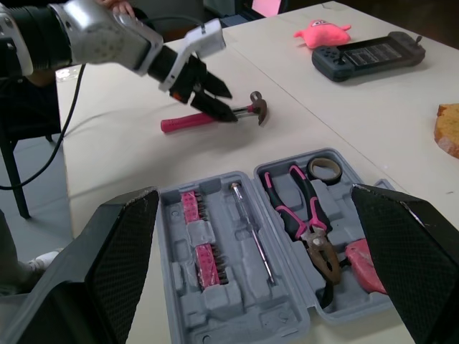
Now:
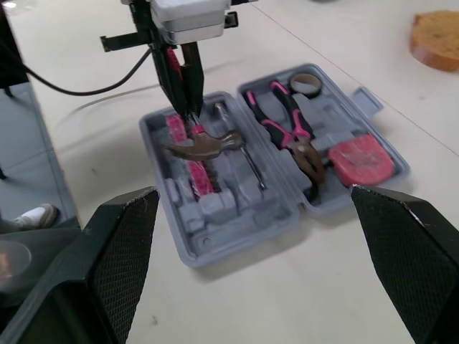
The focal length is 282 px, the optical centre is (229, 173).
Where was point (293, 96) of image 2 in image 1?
[311, 181]
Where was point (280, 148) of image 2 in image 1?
[293, 239]
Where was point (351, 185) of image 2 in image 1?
[372, 292]
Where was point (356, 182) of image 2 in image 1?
[376, 289]
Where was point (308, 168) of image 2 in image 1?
[322, 265]
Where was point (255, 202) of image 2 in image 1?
[263, 299]
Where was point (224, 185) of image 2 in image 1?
[231, 276]
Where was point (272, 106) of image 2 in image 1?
[289, 191]
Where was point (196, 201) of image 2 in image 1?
[200, 292]
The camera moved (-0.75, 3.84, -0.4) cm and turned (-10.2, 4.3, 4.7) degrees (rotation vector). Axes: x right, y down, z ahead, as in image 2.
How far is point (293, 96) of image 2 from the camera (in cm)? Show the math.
Same point in image 1: (311, 181)
Lens distortion: small
With the camera's turn undone = (311, 181) rotated by (10.2, -4.3, -4.7) degrees = (288, 125)
Parallax in y = 125 - 96 = 29 px
Pixels from centre = 125 - 173 = -48 px
Depth = (focal length * move down - pixels from centre * move ahead) / parallax = (282 * 3.84 - (-48) * (-0.4)) / 29 = (1082.88 - 19.2) / 29 = 1063.68 / 29 = 36.7 cm
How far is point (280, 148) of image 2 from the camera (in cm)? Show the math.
Same point in image 1: (293, 239)
Lens distortion: small
With the camera's turn undone = (293, 239) rotated by (10.2, -4.3, -4.7) degrees = (273, 183)
Parallax in y = 183 - 148 = 35 px
Pixels from centre = 183 - 173 = 10 px
Depth = (focal length * move down - pixels from centre * move ahead) / parallax = (282 * 3.84 - 10 * (-0.4)) / 35 = (1082.88 - (-4)) / 35 = 1086.88 / 35 = 31.1 cm
